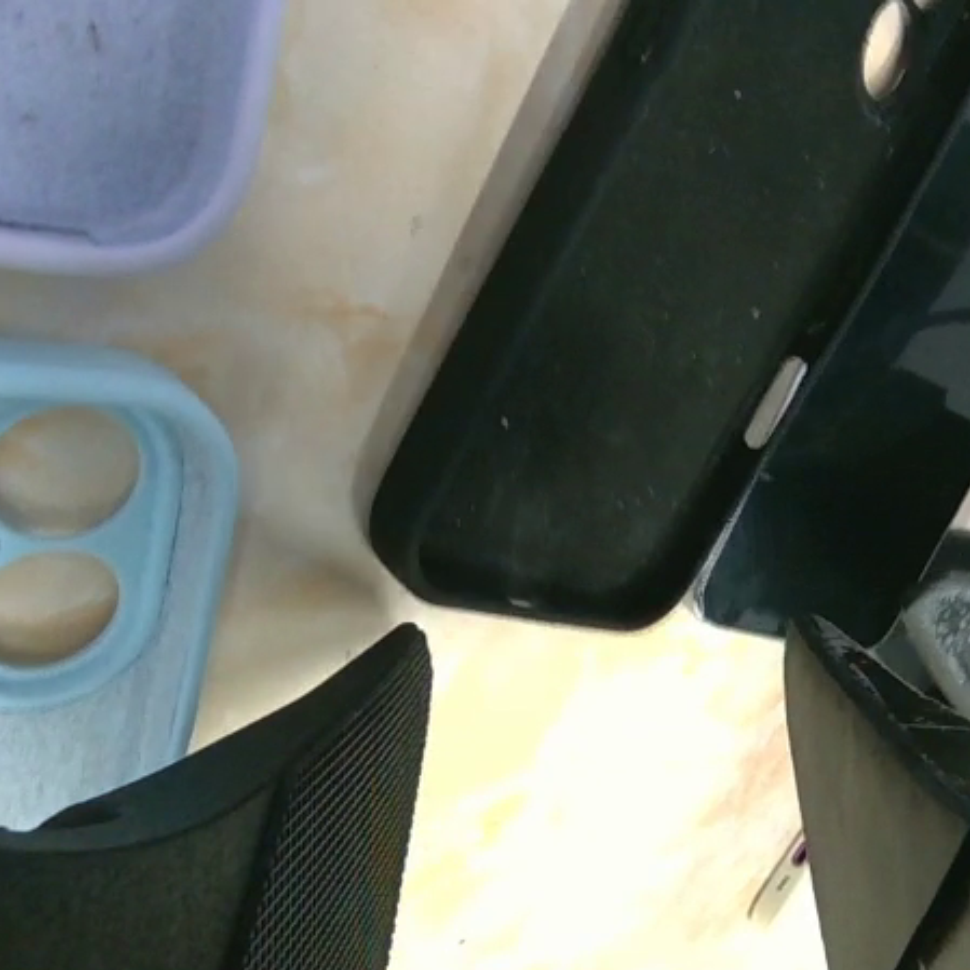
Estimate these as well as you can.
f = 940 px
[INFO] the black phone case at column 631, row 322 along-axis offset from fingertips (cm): 4.2
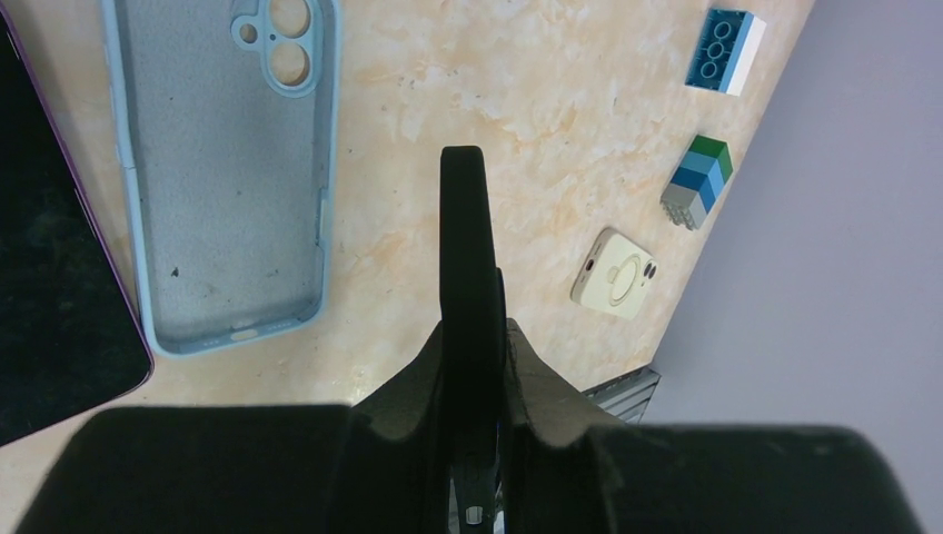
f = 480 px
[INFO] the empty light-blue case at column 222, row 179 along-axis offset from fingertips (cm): 6.6
